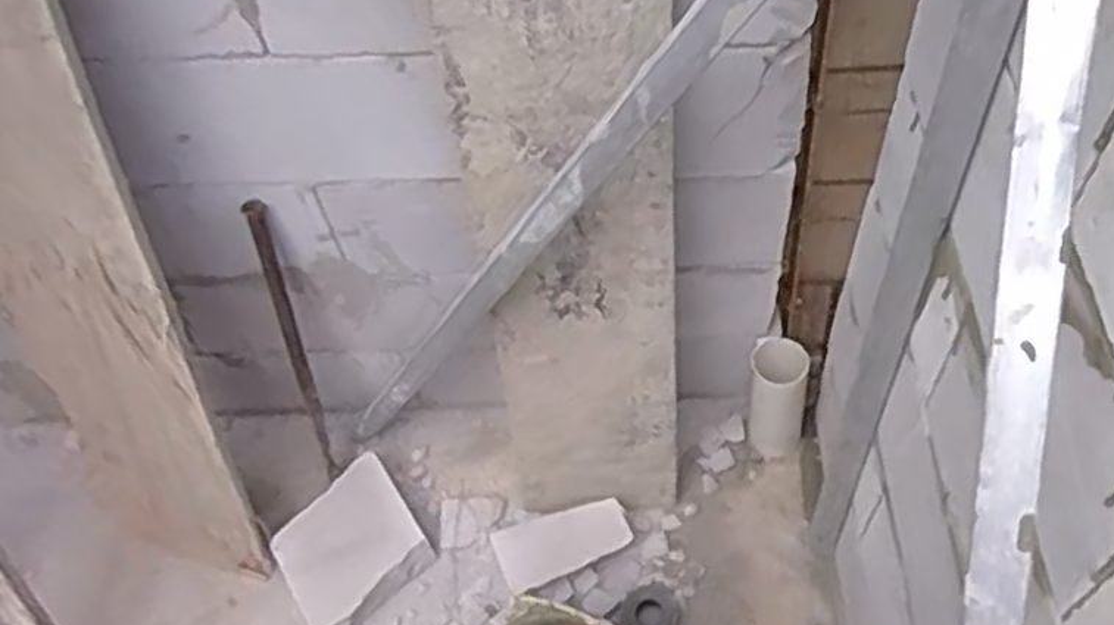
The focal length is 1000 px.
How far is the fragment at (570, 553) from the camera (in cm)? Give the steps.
Endpoints: (499, 567), (627, 516)
Actual size ~ 21.0 cm
Apparent size = sqrt((627 - 499)**2 + (567 - 516)**2) = 138 px
Distance from the camera = focal length * actual size / apparent size = 1000 * 21.0 / 138 = 152.2 cm
